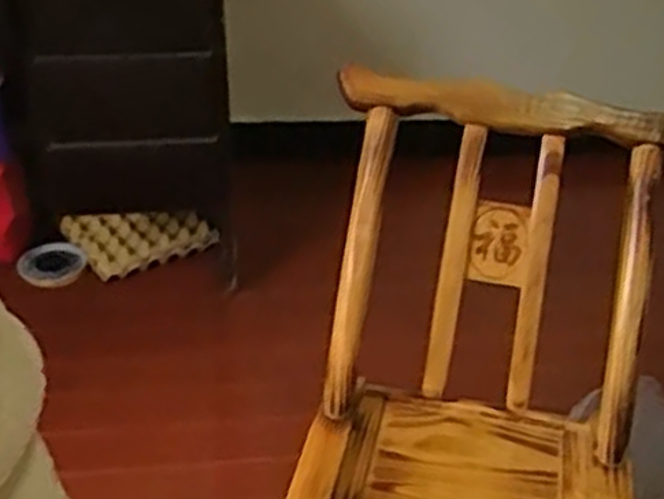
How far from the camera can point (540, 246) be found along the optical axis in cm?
104.9

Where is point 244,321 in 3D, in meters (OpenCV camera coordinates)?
(-0.168, 0.140, 1.793)

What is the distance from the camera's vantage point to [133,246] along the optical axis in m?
1.888

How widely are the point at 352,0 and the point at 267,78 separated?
28.8 cm

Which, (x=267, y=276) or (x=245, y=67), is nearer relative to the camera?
(x=267, y=276)

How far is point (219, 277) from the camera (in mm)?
1859

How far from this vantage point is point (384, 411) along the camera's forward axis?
1130 mm

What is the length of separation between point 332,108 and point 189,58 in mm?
446

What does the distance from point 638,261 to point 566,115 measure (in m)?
0.183

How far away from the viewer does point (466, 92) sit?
104.9 cm

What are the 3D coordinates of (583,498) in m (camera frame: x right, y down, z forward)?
(0.279, 0.275, 1.000)

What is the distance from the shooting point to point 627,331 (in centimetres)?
103.2

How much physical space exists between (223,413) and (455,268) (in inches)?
26.95

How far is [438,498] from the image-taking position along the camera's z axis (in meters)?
1.023

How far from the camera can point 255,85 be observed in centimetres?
203.1

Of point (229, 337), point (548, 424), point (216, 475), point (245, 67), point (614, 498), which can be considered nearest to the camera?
point (614, 498)

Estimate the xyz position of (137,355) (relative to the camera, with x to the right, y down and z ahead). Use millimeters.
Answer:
(-373, 206, 1789)

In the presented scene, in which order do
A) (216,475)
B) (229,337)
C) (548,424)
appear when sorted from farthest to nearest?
(229,337)
(216,475)
(548,424)

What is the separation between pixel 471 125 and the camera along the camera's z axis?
105.3 cm

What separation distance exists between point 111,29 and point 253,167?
2.080ft

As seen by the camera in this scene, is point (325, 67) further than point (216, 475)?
Yes

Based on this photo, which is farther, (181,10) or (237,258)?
(237,258)

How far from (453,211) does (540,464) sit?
31.2 cm
